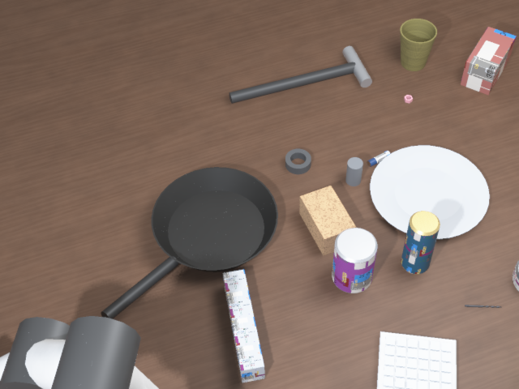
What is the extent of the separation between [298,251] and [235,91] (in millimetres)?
417

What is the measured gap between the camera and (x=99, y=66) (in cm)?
184.9

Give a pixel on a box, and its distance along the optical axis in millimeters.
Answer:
(487, 60), 1728 millimeters

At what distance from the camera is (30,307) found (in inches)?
57.93

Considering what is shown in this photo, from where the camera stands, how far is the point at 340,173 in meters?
1.642

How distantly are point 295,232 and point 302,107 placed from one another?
0.331m

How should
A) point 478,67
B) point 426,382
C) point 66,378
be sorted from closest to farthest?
1. point 66,378
2. point 426,382
3. point 478,67

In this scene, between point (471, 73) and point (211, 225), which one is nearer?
point (211, 225)

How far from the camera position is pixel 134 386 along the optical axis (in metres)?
0.978

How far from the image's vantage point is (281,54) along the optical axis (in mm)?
1857

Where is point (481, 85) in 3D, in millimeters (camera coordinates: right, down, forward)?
(480, -236, 1754)

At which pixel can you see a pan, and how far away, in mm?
[207, 225], 1567 mm

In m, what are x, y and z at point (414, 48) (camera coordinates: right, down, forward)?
(0.335, -0.316, 1.748)

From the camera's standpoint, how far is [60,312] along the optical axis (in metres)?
1.464

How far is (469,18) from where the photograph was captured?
1917 millimetres

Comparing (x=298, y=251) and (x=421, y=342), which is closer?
(x=421, y=342)

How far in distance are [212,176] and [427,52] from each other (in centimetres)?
55.9

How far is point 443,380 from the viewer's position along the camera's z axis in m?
1.348

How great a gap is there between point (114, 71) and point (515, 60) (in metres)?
0.905
